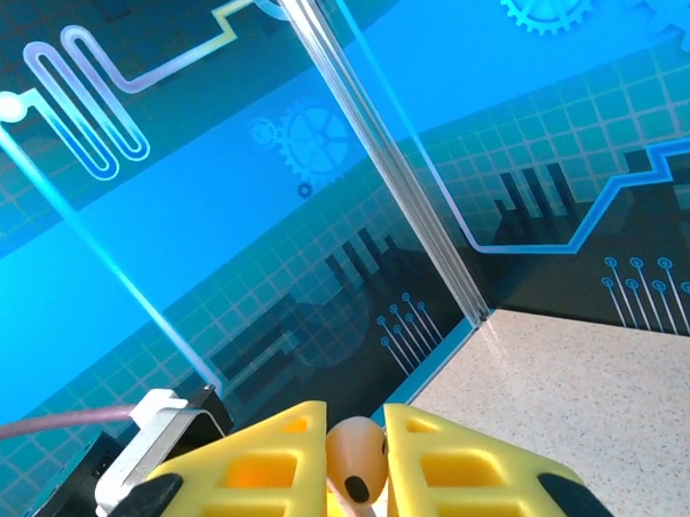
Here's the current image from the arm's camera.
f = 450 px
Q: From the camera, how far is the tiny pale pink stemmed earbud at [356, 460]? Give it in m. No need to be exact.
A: 0.08 m
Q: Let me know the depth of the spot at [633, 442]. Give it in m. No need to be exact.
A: 0.54 m
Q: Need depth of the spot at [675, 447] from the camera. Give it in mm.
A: 506 mm
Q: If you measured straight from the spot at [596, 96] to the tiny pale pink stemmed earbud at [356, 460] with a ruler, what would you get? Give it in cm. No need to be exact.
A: 57 cm
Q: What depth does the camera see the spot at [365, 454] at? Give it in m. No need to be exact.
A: 0.08 m
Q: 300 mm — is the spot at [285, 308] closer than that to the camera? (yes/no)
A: no
